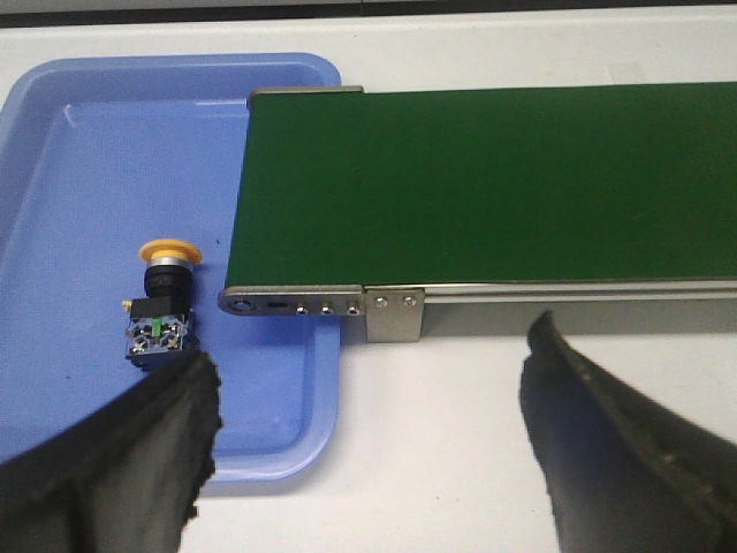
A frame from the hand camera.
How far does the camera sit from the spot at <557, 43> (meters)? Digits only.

0.507

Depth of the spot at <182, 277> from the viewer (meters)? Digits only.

0.362

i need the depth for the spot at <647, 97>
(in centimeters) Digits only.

37.3

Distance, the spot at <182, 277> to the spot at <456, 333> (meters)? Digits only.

0.180

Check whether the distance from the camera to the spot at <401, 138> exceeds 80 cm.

no

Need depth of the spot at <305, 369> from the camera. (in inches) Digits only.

13.7

